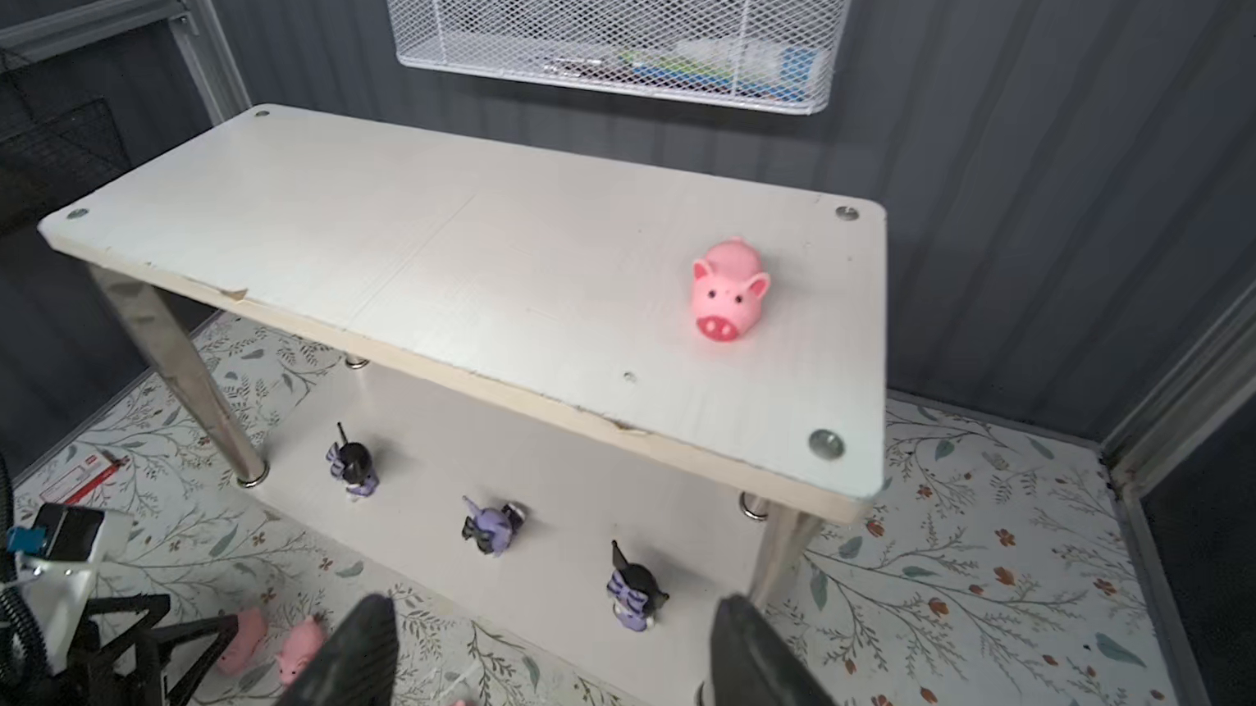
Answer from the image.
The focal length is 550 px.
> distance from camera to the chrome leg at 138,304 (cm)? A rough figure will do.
40 centimeters
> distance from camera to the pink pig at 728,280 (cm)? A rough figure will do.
24 centimeters
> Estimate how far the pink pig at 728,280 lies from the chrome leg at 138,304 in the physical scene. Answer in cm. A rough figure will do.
41 centimeters
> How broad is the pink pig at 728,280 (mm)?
34 millimeters
